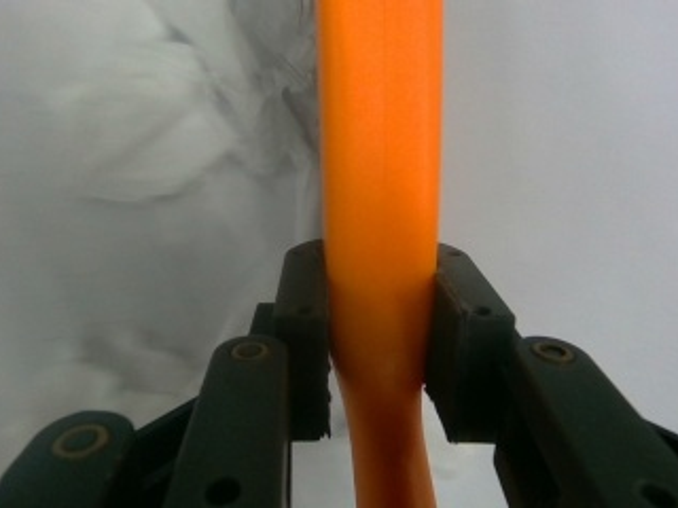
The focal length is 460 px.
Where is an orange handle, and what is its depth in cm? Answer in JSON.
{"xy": [380, 37], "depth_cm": 7.6}
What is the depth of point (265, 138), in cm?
14.6
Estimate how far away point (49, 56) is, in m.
0.134
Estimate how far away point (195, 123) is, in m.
0.139
